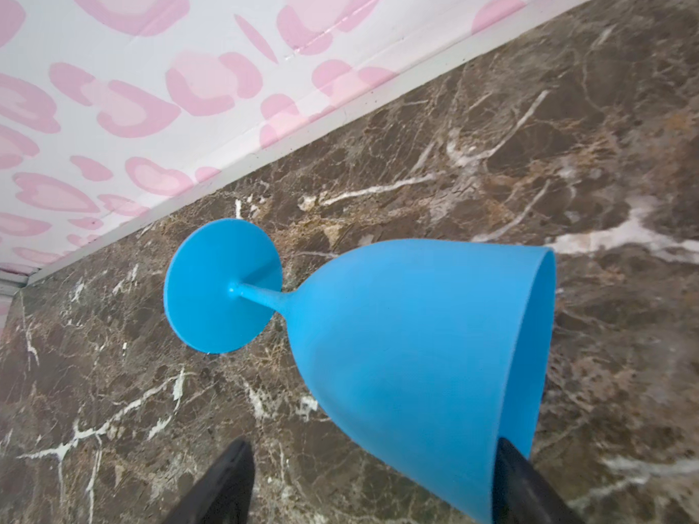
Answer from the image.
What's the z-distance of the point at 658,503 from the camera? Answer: 113 mm
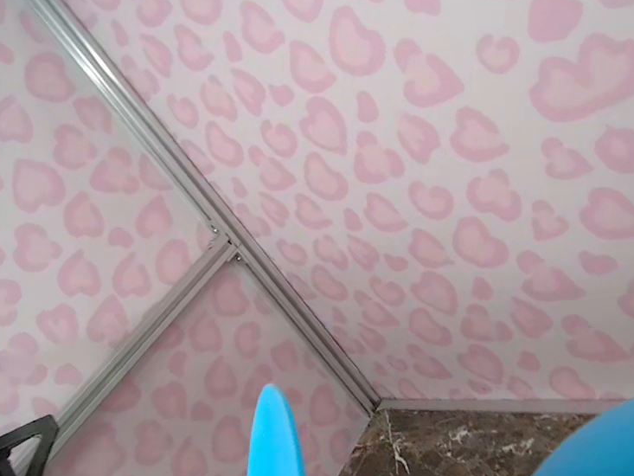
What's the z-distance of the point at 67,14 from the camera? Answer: 882 mm
